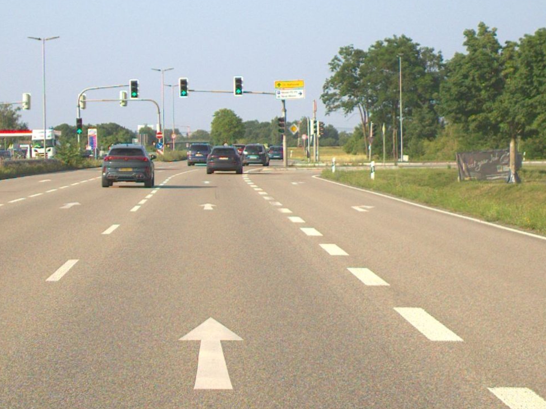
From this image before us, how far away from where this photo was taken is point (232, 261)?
81.6 feet

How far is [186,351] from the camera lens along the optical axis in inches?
545

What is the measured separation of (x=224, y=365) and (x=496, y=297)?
22.2 feet

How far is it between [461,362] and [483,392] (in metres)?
1.57

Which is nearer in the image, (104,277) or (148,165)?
(104,277)

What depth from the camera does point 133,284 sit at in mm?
20386

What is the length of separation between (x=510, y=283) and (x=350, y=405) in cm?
1036

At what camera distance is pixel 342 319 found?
16596 mm

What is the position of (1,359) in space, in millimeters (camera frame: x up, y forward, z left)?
(-1076, 13392, 1899)

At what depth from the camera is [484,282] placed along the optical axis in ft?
70.0

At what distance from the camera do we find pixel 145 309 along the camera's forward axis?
17.5m

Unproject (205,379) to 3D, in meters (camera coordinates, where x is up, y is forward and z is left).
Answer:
(-1.12, 12.35, 0.44)

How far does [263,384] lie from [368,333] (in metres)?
3.39

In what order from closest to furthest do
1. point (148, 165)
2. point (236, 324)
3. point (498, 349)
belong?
point (498, 349) < point (236, 324) < point (148, 165)

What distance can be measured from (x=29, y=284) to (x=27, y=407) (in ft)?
30.8

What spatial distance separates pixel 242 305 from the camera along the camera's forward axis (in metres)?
17.9

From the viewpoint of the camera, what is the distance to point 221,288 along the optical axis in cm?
1994

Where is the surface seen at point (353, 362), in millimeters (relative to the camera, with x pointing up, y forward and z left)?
(-1092, 13360, -560)

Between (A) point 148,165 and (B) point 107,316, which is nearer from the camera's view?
(B) point 107,316

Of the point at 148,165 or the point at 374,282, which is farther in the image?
the point at 148,165

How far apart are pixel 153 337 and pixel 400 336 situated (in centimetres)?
200

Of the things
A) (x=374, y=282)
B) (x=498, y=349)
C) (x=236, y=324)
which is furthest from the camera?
(x=374, y=282)

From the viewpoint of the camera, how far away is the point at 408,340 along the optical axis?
48.9 ft
